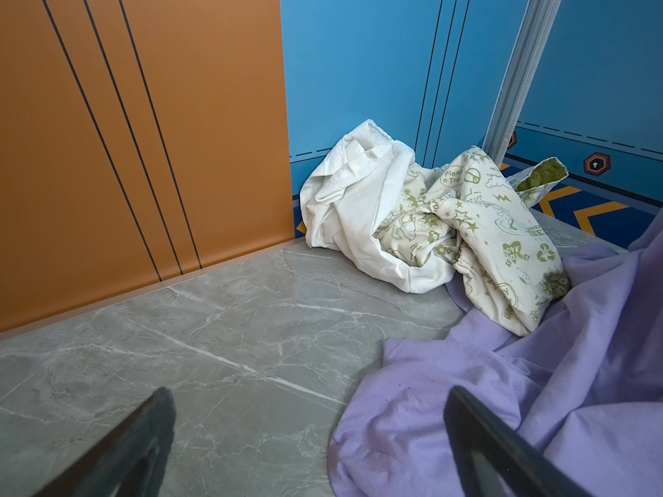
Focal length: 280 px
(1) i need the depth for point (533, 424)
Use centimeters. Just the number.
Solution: 30
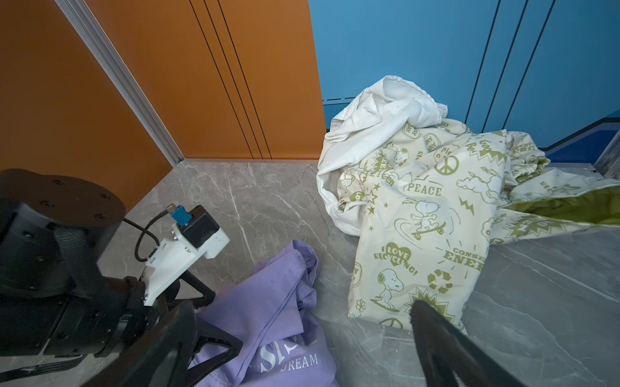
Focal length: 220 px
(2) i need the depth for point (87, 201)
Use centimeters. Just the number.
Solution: 16
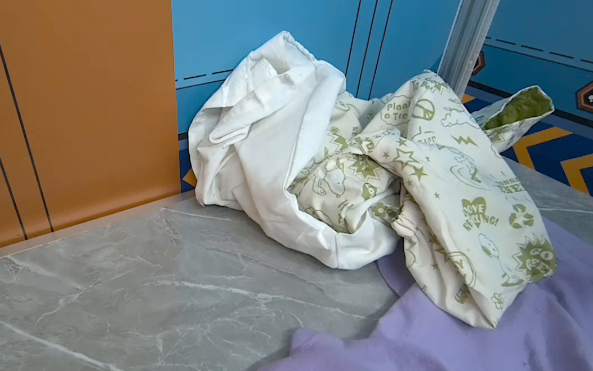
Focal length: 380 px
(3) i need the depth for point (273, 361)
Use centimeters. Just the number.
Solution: 37
